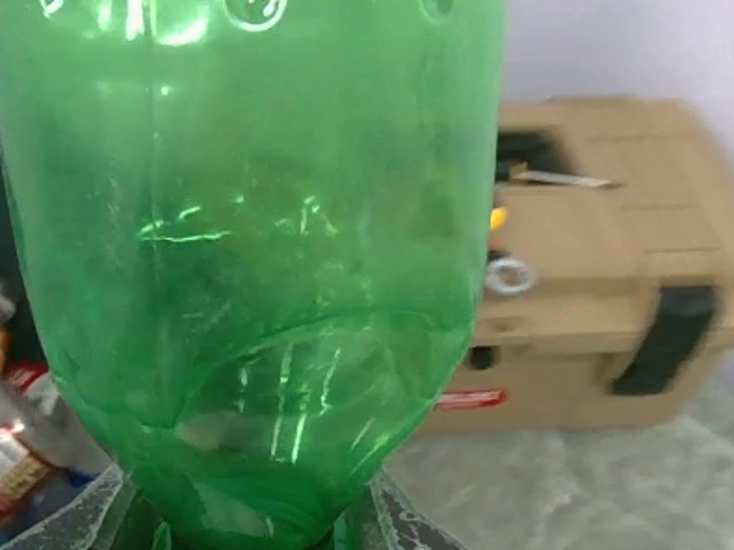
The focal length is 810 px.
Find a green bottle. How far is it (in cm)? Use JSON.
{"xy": [246, 60], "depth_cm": 7.4}
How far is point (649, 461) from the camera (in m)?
0.71
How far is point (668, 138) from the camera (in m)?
0.64
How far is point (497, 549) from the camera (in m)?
0.65
